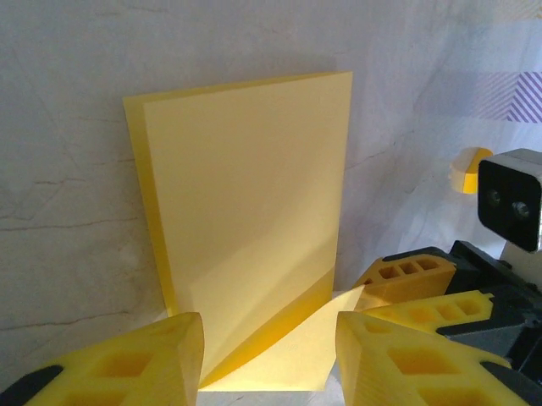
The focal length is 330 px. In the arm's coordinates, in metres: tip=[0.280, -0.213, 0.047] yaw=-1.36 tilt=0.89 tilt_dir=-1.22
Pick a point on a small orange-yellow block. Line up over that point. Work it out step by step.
Small orange-yellow block: at (467, 168)
Spot straight below the gripper: (221, 303)
Offset right in the picture ≈ 0.414 m
Offset up in the picture ≈ -0.034 m (measured parallel to the ground, though from here the point appears above the landing spot)
Picture right, in the arm's axes = (cos(yaw), sin(yaw)) = (cos(-1.36), sin(-1.36)) = (0.209, -0.978)
Picture up, in the arm's axes = (-sin(yaw), cos(yaw)) = (0.978, 0.209)
Move = offset right × picture right + offset up × picture up = 0.414 × (0.209, -0.978) + (-0.034) × (0.978, 0.209) = (0.053, -0.412) m
Goal = tip + move = (0.280, -0.213) + (0.053, -0.412) = (0.333, -0.625) m
Length of the move = √(0.053² + (-0.412)²) = 0.415 m
Lined up before moving (within 0.02 m)? 0.415 ≥ 0.02, so no
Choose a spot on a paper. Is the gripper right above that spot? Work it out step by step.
Paper: at (246, 194)
Spot straight below the gripper: (221, 303)
Offset right in the picture ≈ 0.009 m
Offset up in the picture ≈ 0.034 m
Picture right, in the arm's axes = (cos(yaw), sin(yaw)) = (cos(-1.36), sin(-1.36)) = (0.209, -0.978)
Picture up, in the arm's axes = (-sin(yaw), cos(yaw)) = (0.978, 0.209)
Move = offset right × picture right + offset up × picture up = 0.009 × (0.209, -0.978) + 0.034 × (0.978, 0.209) = (0.035, -0.002) m
Goal = tip + move = (0.280, -0.213) + (0.035, -0.002) = (0.315, -0.215) m
Length of the move = √(0.035² + (-0.002)²) = 0.035 m
Lined up (within 0.02 m)? 0.035 ≥ 0.02, so no
